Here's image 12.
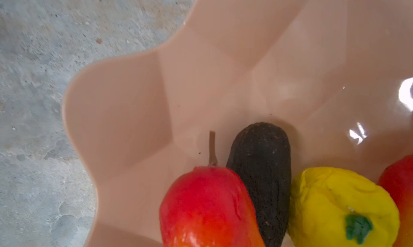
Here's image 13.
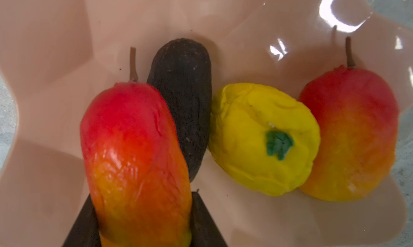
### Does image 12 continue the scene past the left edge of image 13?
Yes.

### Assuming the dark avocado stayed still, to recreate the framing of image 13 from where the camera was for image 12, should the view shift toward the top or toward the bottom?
Toward the bottom.

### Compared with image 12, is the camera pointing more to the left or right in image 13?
Right.

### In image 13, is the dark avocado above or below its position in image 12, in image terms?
Above.

